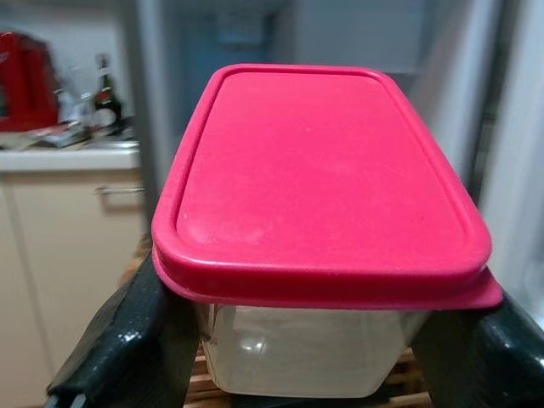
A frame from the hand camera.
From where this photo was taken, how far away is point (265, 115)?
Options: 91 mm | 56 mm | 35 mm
91 mm
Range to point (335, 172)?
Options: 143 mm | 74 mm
74 mm
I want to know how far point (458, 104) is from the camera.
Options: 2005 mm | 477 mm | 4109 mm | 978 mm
477 mm
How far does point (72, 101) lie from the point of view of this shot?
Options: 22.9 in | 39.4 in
39.4 in
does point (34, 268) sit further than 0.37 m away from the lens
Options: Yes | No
Yes
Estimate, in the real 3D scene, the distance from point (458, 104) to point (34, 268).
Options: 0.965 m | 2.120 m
0.965 m
